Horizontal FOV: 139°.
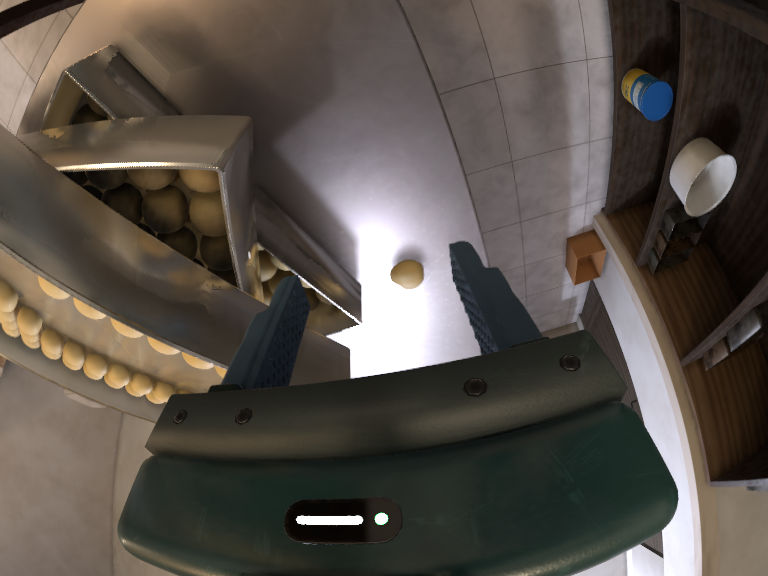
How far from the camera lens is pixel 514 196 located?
4.531 ft

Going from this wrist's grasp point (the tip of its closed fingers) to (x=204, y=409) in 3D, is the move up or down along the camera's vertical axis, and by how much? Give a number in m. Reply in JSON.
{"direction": "down", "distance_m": 0.036}

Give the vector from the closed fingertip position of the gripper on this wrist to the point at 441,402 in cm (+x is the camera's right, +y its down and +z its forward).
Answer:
(1.5, 2.7, -9.6)

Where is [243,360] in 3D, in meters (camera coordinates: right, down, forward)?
(-0.048, 0.025, 0.100)

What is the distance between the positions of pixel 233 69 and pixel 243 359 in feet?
0.776

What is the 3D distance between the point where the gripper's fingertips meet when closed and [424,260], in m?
0.270

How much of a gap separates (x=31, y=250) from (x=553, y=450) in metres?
0.226

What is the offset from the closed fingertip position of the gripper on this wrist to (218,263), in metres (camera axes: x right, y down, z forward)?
(-0.139, -0.016, 0.095)

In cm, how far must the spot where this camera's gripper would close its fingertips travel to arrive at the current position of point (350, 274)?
28.0

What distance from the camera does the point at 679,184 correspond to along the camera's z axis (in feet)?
2.263

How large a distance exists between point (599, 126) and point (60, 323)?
174.0 cm

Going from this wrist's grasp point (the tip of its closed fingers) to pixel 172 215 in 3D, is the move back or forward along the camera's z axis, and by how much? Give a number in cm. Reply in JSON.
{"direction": "forward", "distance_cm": 5.1}

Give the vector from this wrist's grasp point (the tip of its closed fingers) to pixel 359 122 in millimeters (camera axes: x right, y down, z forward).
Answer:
(-18, -140, 99)

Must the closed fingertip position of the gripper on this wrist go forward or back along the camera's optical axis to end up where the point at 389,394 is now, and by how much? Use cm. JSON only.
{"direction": "back", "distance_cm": 9.1}

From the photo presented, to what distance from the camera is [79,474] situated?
1.527 m

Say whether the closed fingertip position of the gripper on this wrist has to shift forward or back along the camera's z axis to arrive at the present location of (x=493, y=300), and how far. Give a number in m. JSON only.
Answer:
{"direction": "back", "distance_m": 0.053}

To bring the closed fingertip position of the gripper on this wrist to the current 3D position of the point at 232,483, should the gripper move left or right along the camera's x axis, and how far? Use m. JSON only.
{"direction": "left", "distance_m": 0.025}

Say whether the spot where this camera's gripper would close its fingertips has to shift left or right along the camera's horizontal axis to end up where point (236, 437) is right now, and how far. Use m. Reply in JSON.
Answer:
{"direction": "left", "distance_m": 0.028}

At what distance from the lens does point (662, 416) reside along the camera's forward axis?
106.0cm

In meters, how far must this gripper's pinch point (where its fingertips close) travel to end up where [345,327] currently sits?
0.284
